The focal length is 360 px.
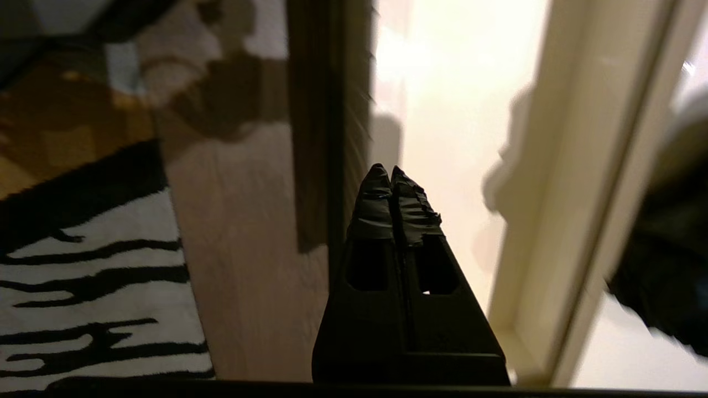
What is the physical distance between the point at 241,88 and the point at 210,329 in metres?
0.50

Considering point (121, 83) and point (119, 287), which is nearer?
point (121, 83)

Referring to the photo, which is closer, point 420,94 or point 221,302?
point 420,94

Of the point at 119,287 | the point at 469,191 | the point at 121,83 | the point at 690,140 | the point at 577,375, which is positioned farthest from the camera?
the point at 119,287

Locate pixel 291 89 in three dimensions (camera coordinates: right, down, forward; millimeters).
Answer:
(-104, -183, 583)

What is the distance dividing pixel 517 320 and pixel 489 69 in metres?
0.27

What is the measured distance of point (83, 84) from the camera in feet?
1.76

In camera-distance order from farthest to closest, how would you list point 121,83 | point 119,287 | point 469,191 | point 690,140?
point 119,287, point 121,83, point 469,191, point 690,140

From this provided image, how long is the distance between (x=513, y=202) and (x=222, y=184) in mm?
481

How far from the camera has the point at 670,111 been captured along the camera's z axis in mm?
202

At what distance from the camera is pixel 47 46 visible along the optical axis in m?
0.32

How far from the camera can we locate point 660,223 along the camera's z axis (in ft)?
0.69

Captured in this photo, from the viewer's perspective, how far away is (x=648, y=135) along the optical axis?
21.5cm

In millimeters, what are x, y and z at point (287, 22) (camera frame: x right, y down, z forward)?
(-103, -274, 543)

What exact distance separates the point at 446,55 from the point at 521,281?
0.26m

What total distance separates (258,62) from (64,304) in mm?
590

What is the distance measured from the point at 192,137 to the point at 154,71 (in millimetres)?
111

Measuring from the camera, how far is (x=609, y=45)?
0.26 metres

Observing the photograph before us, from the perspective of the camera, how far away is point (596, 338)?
10.73 inches

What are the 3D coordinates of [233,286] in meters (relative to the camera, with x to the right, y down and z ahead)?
(-0.243, 0.171, 0.715)

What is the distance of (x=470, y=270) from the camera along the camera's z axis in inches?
15.48

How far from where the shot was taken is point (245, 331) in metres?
0.76

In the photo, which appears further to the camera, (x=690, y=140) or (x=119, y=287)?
(x=119, y=287)
